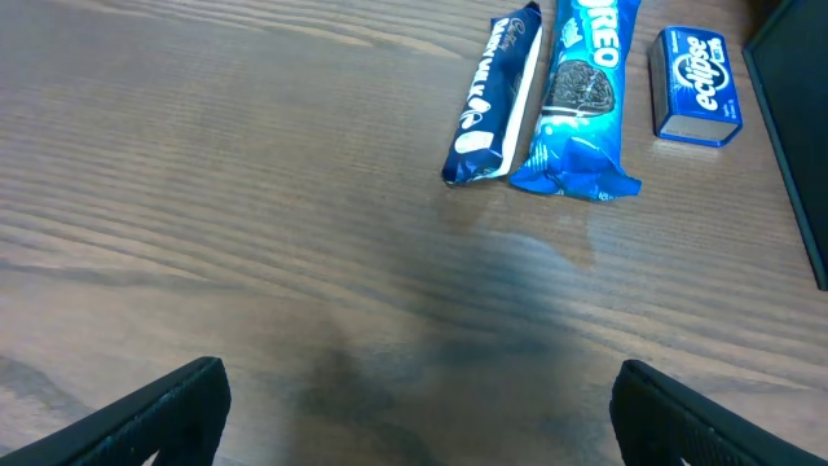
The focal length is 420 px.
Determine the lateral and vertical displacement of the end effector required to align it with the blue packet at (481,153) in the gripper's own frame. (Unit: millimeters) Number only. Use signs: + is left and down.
[-32, -16]
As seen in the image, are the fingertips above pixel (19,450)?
yes
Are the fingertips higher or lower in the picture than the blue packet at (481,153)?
lower
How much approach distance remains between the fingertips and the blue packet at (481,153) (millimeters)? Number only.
133
